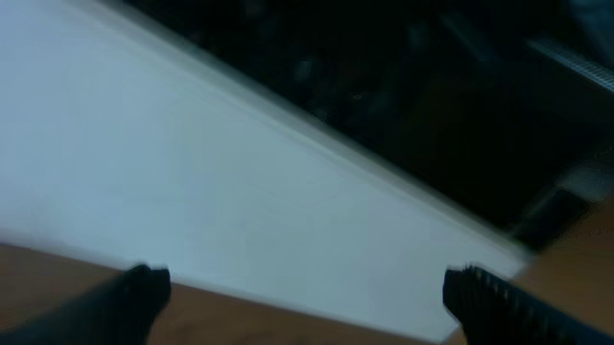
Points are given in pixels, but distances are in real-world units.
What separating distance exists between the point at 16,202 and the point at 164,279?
518 millimetres

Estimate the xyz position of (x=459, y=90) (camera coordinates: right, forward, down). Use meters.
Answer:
(0.439, 0.910, -0.243)

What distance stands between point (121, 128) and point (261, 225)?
27.2cm

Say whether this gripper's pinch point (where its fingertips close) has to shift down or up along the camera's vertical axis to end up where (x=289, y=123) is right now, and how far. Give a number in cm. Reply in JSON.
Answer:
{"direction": "up", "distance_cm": 11.1}

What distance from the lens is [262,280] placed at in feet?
2.089

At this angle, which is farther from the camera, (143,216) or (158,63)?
(143,216)

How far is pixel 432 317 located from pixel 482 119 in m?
0.591

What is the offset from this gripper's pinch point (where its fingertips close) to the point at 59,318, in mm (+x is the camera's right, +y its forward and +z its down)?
(-50, -33, -4)

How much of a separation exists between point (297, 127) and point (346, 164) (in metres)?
0.114

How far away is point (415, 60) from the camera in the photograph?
2.874 feet

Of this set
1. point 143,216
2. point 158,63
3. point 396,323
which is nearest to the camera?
point 158,63

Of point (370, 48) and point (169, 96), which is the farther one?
point (370, 48)

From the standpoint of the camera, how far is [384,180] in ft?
1.914

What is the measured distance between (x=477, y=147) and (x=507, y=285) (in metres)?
0.987

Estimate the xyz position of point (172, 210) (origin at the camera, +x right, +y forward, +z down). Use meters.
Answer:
(-0.226, 0.510, 0.061)

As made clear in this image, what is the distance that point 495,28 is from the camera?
857mm

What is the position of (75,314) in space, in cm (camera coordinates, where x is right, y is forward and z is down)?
(-4.8, 6.4, 2.9)

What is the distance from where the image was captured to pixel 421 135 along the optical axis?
3.151ft

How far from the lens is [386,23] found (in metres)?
0.824

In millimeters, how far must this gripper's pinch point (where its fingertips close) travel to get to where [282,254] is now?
538

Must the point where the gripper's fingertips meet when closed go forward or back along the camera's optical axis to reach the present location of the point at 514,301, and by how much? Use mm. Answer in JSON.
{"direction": "back", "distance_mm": 30}

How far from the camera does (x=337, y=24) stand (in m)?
0.794

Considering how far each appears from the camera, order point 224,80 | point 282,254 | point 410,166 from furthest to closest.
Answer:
point 410,166 → point 282,254 → point 224,80

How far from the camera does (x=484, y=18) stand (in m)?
0.846

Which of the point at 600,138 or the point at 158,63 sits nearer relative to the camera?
the point at 158,63

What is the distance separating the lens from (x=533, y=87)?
0.872 meters

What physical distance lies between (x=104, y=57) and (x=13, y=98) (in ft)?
0.399
